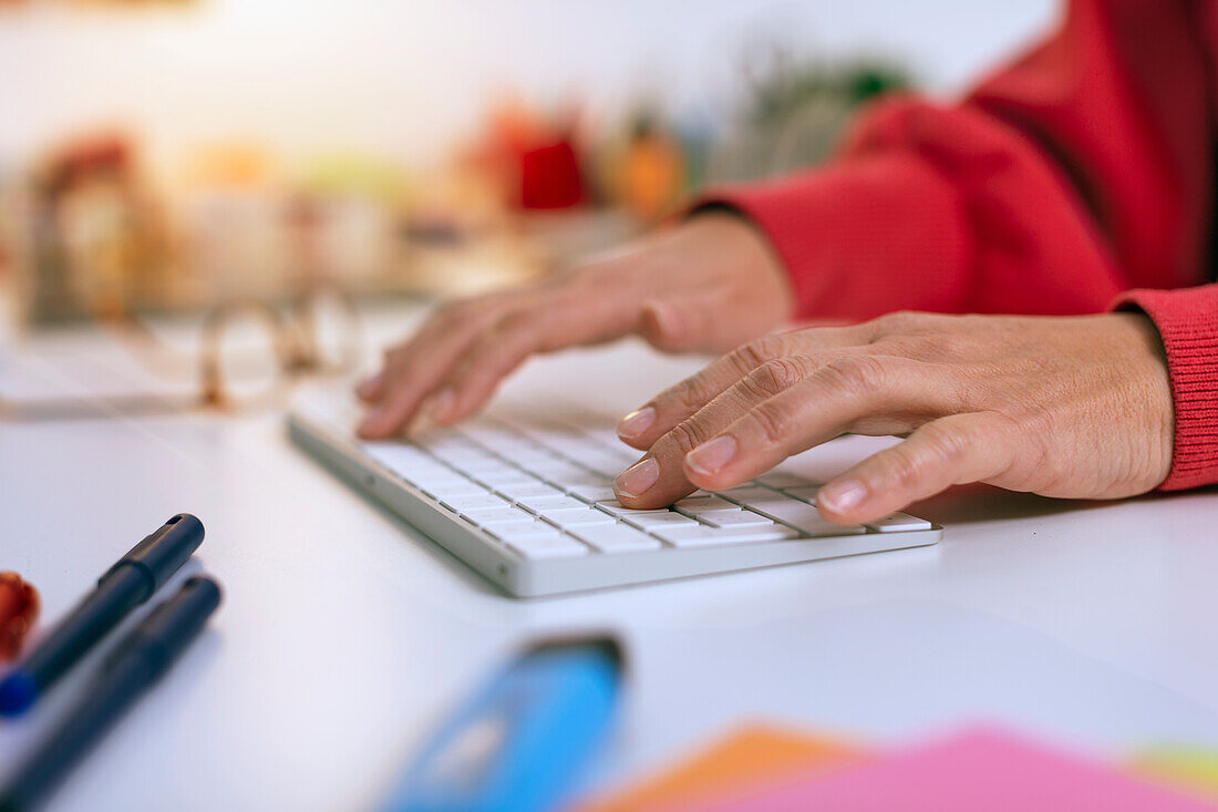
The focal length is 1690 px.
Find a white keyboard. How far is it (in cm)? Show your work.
Position in the image: (571, 500)
Endpoints: (293, 437), (937, 540)
Apparent size = sqrt((937 - 293)**2 + (540 - 437)**2) = 652 px
True size ~ 18.4 cm
Distance = focal length * true size / apparent size = 1690 * 18.4 / 652 = 47.7 cm
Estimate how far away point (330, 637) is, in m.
0.416
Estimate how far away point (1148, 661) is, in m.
0.404
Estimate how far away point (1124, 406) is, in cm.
50.4
